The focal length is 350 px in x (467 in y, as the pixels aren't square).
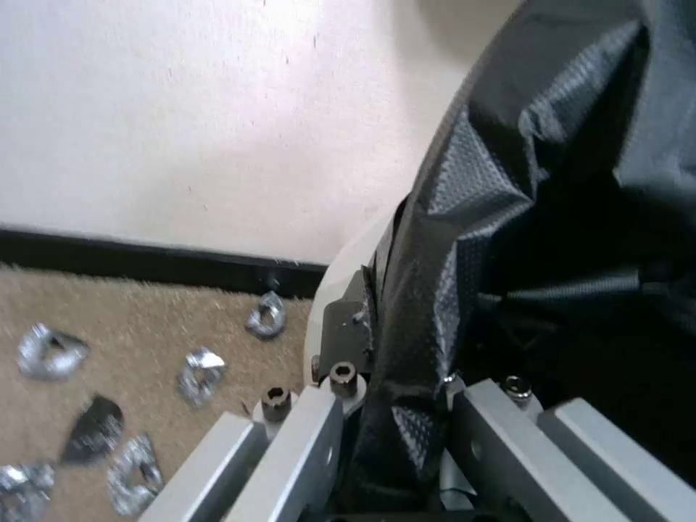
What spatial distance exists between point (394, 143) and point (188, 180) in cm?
25.7

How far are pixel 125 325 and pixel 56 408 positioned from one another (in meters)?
0.099

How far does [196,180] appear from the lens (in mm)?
439

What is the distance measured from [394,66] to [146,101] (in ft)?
0.884

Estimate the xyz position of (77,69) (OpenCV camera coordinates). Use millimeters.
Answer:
(-272, -147, 354)

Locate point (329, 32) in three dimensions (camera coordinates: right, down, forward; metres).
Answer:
(-0.019, -0.177, 0.359)

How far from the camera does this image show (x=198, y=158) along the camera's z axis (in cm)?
42.2

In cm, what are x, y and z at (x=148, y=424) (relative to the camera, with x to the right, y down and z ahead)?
(-23.2, 13.9, 41.1)

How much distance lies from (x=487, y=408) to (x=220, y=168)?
1.350 feet

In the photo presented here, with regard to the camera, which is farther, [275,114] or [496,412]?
[275,114]

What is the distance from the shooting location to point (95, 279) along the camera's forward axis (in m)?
0.493

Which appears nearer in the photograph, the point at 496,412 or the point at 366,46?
the point at 496,412

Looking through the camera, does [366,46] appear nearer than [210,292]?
Yes

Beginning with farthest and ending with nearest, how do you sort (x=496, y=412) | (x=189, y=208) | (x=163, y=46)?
(x=189, y=208)
(x=163, y=46)
(x=496, y=412)

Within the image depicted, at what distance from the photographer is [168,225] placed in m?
0.471

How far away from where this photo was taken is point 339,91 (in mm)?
396

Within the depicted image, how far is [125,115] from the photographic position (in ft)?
1.259

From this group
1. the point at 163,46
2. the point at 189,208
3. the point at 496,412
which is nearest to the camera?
the point at 496,412

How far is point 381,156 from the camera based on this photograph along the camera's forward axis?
0.448 metres

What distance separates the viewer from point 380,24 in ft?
1.179

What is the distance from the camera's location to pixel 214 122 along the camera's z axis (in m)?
0.399

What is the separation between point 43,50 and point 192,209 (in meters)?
0.182

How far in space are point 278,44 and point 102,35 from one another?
16.7 cm
